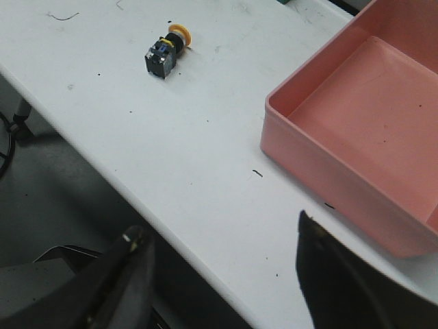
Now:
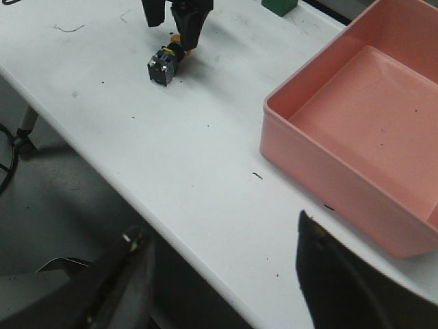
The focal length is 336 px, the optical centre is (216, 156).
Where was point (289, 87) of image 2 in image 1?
[292, 83]
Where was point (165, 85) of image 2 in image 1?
[163, 77]
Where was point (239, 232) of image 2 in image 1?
[239, 231]
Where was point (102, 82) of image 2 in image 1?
[99, 74]
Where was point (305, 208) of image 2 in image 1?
[305, 208]
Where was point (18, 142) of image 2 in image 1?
[15, 128]
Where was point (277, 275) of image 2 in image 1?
[276, 274]
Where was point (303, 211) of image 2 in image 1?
[303, 211]
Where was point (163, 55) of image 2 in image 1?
[161, 46]
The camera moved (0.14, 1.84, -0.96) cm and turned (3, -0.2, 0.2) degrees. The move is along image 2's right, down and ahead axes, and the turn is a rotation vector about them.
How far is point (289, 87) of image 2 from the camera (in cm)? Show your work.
Same point in image 1: (292, 83)
Lens distortion: small
With the camera's turn undone = (292, 83) rotated by (-3, 0.2, -0.2) degrees = (292, 101)
Disparity in y = 101 - 87 = 14 px
Pixels from centre = 101 - 156 = -55 px
Depth = (focal length * move down - pixels from centre * move ahead) / disparity = (336 * 1.84 - (-55) * (-0.96)) / 14 = (618.24 - 52.8) / 14 = 565.44 / 14 = 40.4 cm
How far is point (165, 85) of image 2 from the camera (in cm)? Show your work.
Same point in image 1: (163, 77)
Lens distortion: small
With the camera's turn undone = (163, 77) rotated by (-3, 0.2, -0.2) degrees = (165, 96)
Disparity in y = 96 - 85 = 11 px
Pixels from centre = 96 - 156 = -60 px
Depth = (focal length * move down - pixels from centre * move ahead) / disparity = (336 * 1.84 - (-60) * (-0.96)) / 11 = (618.24 - 57.6) / 11 = 560.64 / 11 = 51.0 cm
